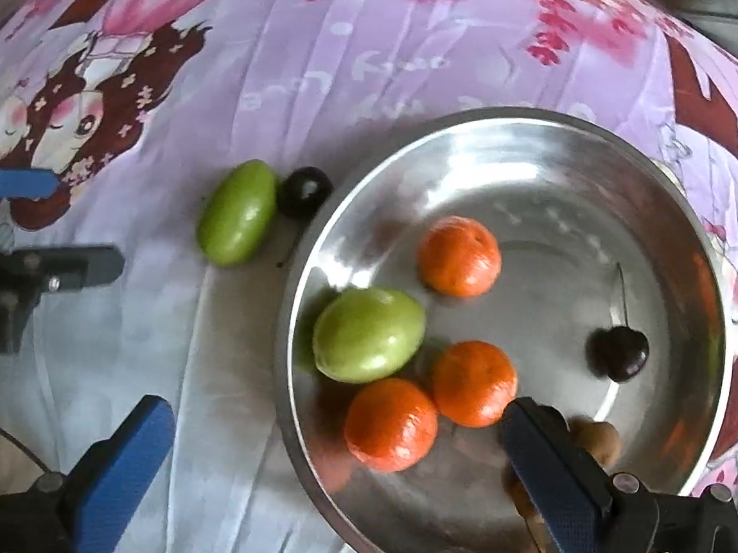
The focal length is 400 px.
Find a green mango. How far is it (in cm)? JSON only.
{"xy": [235, 221], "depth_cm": 18.1}
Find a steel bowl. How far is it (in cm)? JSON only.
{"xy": [602, 244], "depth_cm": 17.6}
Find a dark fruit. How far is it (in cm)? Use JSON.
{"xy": [616, 353], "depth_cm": 15.2}
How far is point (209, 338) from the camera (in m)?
0.20
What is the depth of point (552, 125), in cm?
16.1
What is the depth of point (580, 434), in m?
0.15
